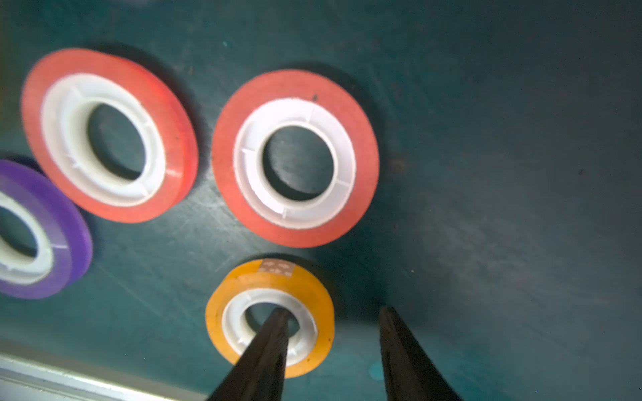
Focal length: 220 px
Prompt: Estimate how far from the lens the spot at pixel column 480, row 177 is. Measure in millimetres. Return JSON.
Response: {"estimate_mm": 82}

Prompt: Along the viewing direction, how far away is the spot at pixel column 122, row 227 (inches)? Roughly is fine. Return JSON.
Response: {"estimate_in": 4}

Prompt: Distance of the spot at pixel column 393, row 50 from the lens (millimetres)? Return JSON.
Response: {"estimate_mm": 70}

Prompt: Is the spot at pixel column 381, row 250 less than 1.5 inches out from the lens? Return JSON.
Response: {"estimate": false}

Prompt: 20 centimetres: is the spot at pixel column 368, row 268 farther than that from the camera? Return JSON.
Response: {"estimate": false}

